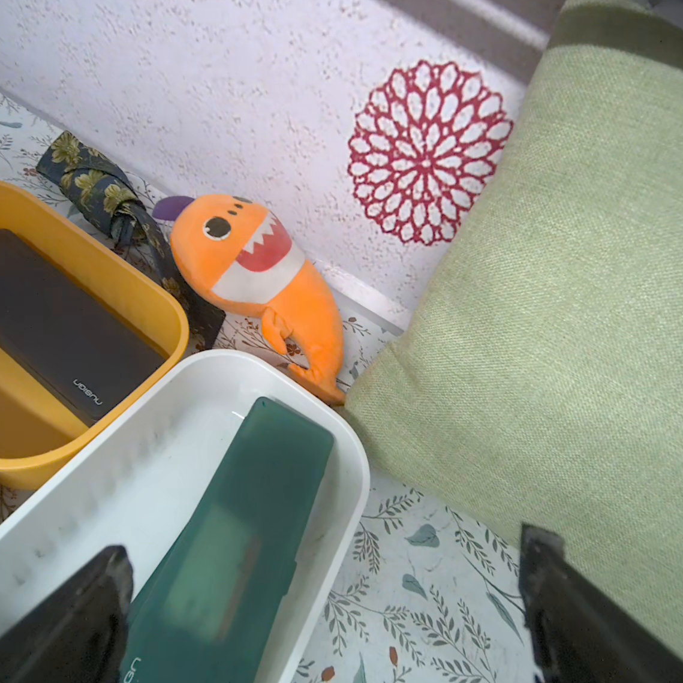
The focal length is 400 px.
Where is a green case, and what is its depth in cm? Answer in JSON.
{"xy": [205, 607], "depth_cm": 22.9}
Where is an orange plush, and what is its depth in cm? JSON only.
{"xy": [241, 260], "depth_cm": 36.4}
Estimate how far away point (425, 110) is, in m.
0.402
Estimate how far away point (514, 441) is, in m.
0.296
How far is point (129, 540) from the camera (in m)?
0.274
